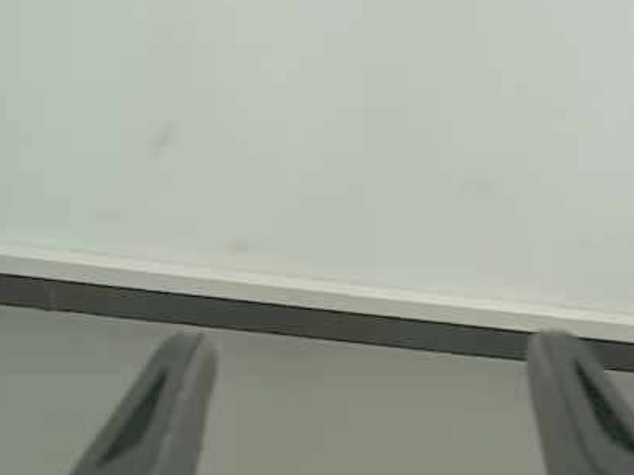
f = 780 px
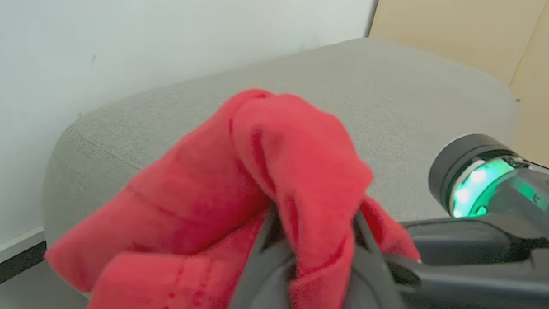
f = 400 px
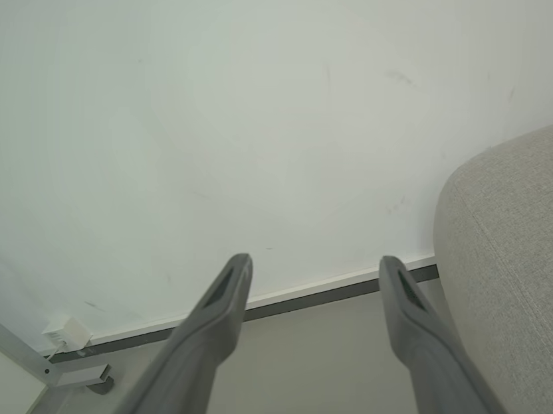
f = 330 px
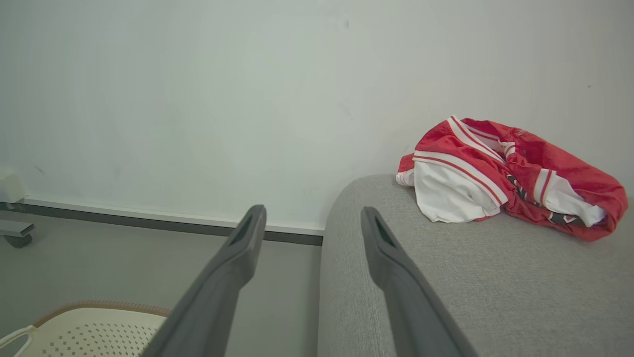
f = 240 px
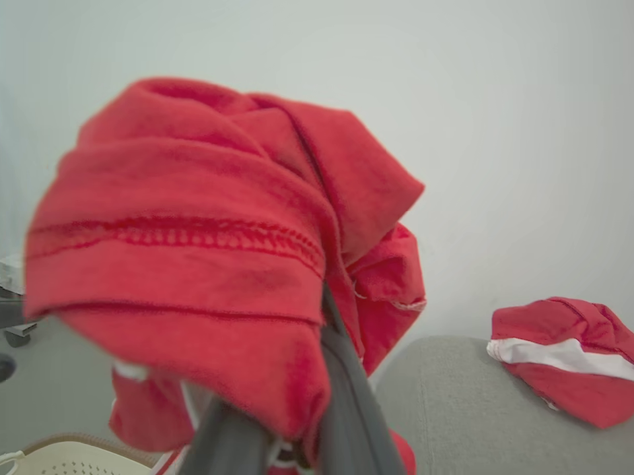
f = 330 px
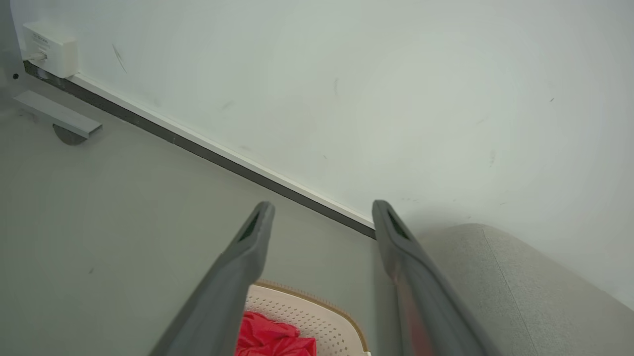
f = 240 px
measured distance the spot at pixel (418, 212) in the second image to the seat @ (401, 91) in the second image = 35.5 cm
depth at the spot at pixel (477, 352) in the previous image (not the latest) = 44.2 cm
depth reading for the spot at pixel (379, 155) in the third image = 58.2 cm
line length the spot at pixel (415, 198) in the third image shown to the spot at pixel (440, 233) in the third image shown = 20.2 cm
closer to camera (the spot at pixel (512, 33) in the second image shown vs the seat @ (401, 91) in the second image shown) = The seat @ (401, 91) in the second image shown
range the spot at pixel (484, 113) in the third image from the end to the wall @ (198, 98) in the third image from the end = 68.0 cm
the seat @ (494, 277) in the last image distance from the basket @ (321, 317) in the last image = 35.9 cm
